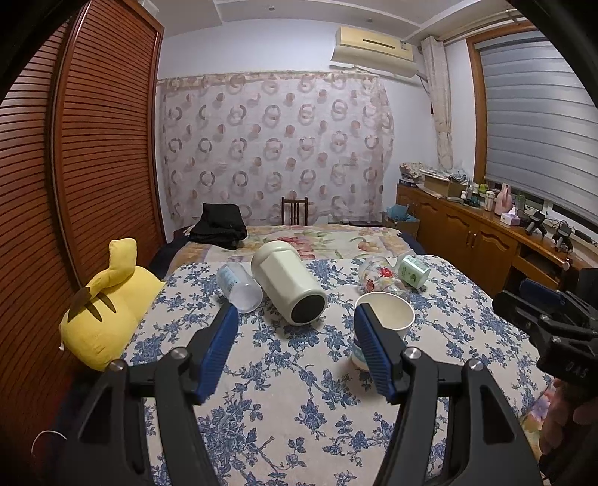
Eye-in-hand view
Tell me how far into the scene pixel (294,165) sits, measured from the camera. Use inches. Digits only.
80.2
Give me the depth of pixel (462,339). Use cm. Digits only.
27.3
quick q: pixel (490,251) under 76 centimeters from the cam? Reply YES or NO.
NO
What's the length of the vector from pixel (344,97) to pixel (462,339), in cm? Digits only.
219.1
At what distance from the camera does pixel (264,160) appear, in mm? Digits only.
1985
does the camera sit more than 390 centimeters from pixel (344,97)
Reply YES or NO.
NO
